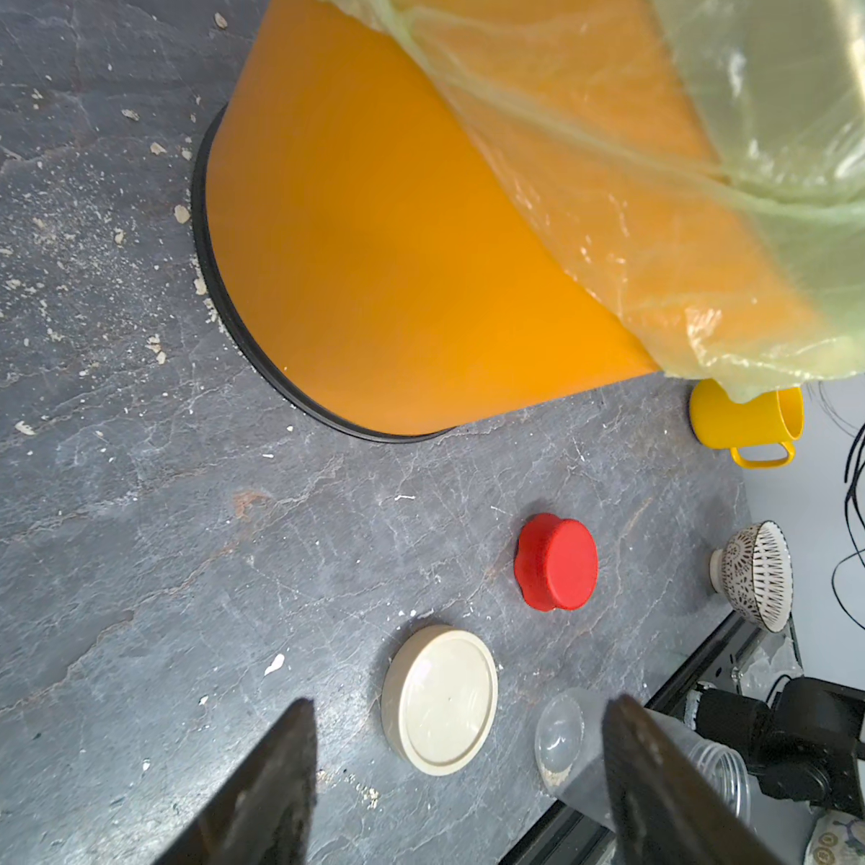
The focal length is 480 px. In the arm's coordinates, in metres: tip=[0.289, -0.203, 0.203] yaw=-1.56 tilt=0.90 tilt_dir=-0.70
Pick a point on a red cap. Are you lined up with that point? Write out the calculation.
Red cap: at (559, 560)
Where the gripper would land if lowered straight down: (214, 599)
Offset right in the picture ≈ 0.231 m
Offset up in the picture ≈ 0.011 m
Picture right, in the arm's axes = (cos(yaw), sin(yaw)) = (cos(-1.56), sin(-1.56)) = (0.011, -1.000)
Picture up, in the arm's axes = (-sin(yaw), cos(yaw)) = (1.000, 0.011)
Move = offset right × picture right + offset up × picture up = 0.231 × (0.011, -1.000) + 0.011 × (1.000, 0.011) = (0.014, -0.231) m
Goal = tip + move = (0.289, -0.203) + (0.014, -0.231) = (0.303, -0.434) m
Distance to move = √(0.014² + (-0.231)²) = 0.231 m
Lined up (within 0.02 m)? 0.231 ≥ 0.02, so no
